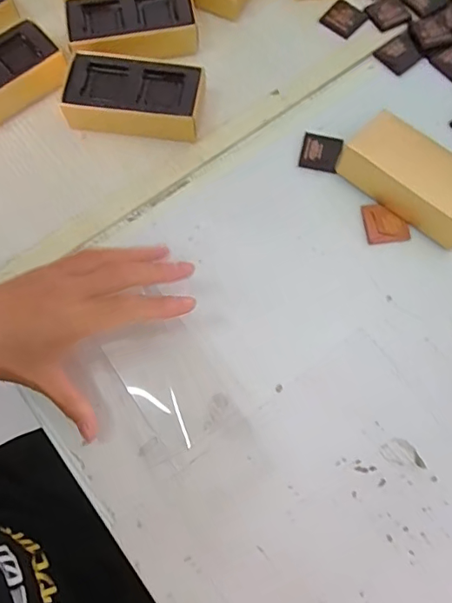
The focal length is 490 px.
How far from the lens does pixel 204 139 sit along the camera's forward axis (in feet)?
1.436

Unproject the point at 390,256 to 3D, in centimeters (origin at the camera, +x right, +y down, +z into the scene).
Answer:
(13.1, -3.5, 39.9)

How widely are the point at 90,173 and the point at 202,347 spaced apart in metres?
0.186

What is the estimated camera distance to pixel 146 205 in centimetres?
41.6

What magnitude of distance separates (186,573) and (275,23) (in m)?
0.484

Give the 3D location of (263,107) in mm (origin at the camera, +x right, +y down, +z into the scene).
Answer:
(34, -174, 454)

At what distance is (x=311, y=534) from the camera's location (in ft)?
1.070

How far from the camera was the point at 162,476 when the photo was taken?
34.0 cm

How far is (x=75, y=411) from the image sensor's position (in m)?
0.325

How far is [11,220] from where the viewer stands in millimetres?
411

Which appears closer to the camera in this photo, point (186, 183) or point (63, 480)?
point (186, 183)

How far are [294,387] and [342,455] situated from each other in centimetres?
5.8

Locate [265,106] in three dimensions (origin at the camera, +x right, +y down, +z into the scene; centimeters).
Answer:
(3.5, -17.5, 45.5)

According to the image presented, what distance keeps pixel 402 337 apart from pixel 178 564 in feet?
0.748

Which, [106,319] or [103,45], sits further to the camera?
[103,45]

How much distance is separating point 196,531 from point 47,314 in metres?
0.174

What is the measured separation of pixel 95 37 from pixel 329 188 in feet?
0.809

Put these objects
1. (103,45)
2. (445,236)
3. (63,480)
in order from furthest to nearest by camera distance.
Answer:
1. (63,480)
2. (103,45)
3. (445,236)

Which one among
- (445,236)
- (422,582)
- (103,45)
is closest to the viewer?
(422,582)

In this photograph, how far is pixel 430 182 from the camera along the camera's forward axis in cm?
39.5

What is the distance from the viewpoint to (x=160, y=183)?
42.2cm

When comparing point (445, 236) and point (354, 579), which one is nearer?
point (354, 579)

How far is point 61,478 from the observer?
516 millimetres
